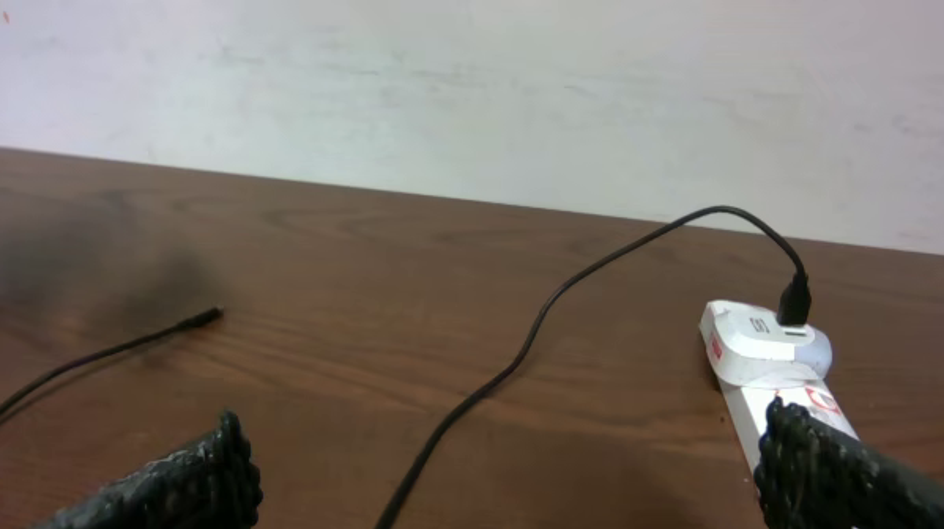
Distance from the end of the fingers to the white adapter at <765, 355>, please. Looks like 11in.
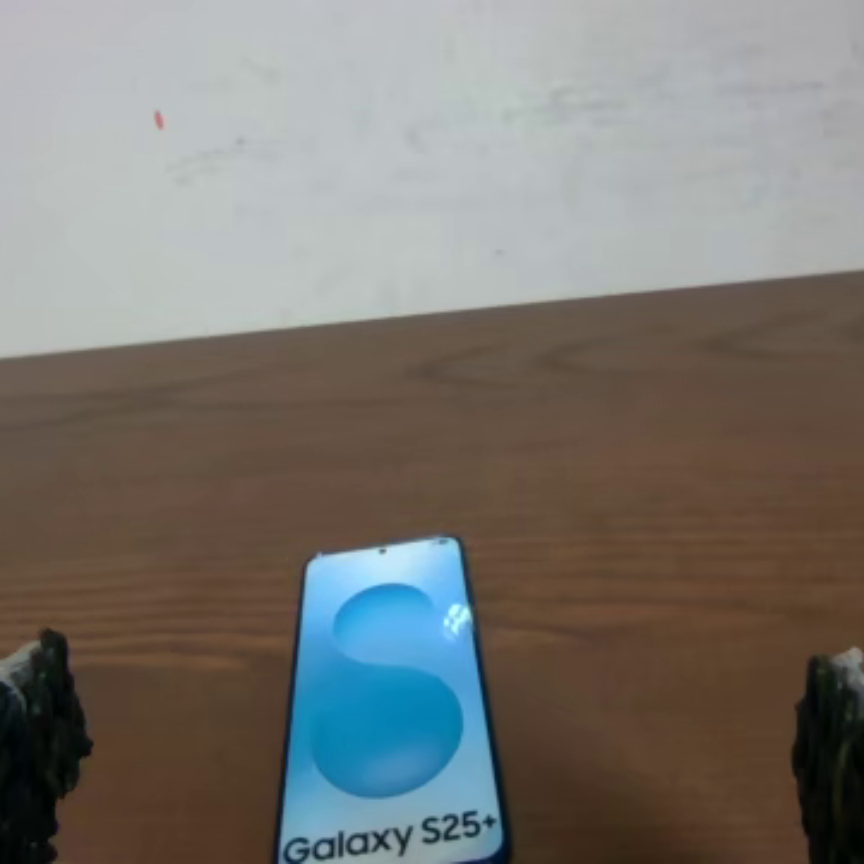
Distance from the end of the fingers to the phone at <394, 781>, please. Looks like 7in.
